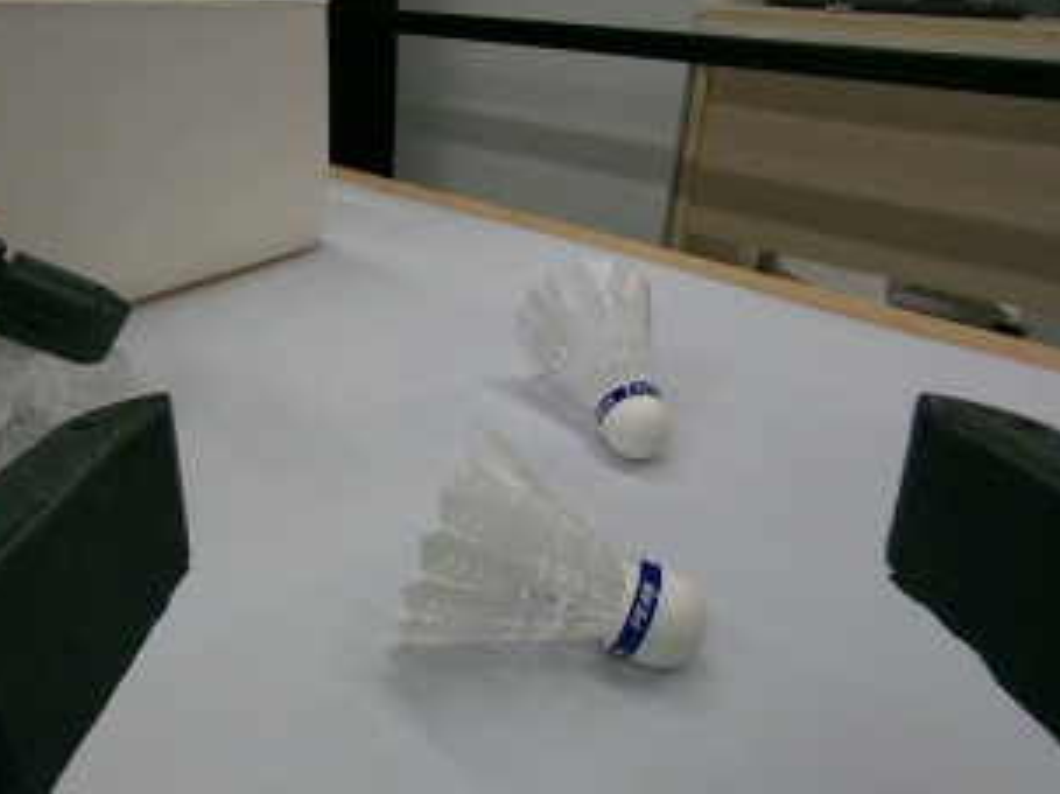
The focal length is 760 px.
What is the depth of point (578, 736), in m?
0.183
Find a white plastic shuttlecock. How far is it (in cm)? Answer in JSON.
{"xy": [585, 316], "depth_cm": 30.6}
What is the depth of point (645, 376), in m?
0.295
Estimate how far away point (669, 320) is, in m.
0.414
